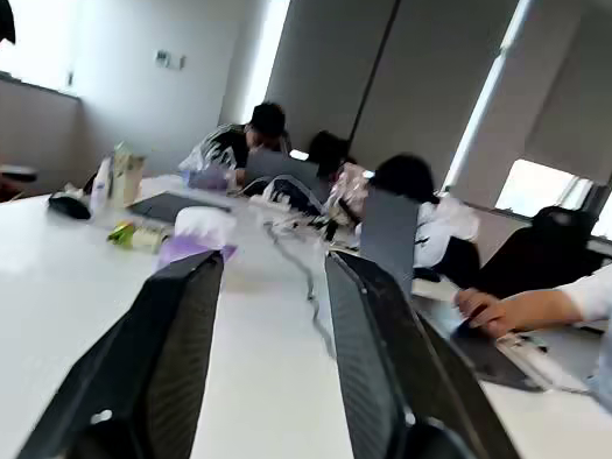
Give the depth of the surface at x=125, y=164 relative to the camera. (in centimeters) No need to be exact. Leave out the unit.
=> 75
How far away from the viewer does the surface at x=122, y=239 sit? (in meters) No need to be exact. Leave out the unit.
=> 0.58
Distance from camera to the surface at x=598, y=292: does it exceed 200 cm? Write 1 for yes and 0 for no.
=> 0
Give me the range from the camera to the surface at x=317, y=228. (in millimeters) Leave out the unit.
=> 1142
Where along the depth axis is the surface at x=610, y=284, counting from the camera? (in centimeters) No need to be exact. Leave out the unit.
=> 83
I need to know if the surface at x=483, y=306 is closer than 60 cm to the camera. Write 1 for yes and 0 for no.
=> 0
